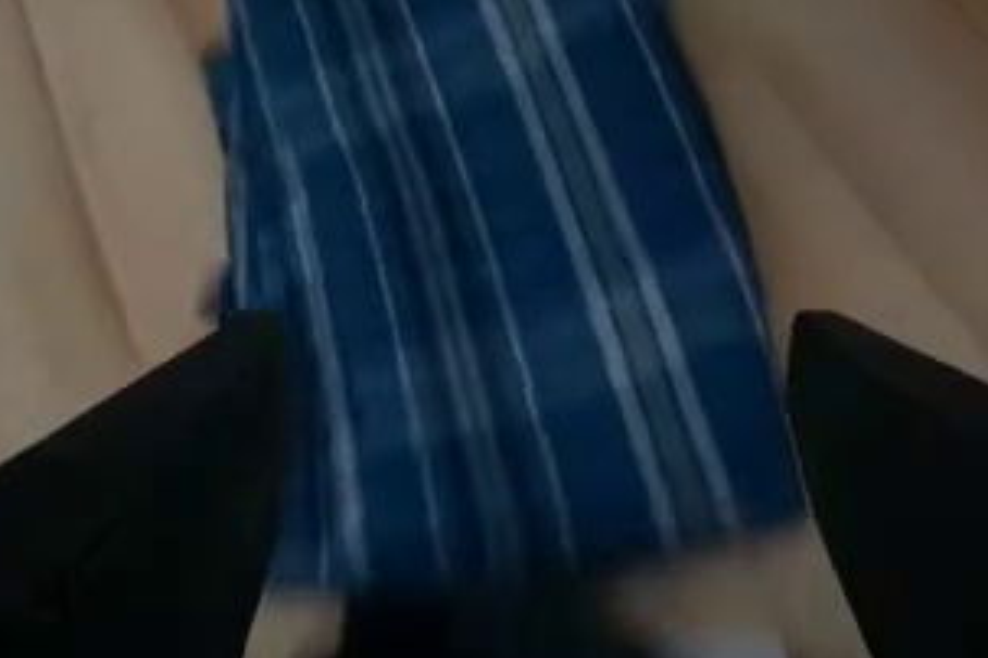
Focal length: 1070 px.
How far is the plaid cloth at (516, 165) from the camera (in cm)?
38.2
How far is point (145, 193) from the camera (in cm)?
43.3
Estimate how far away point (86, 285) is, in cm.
42.4
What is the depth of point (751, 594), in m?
0.312
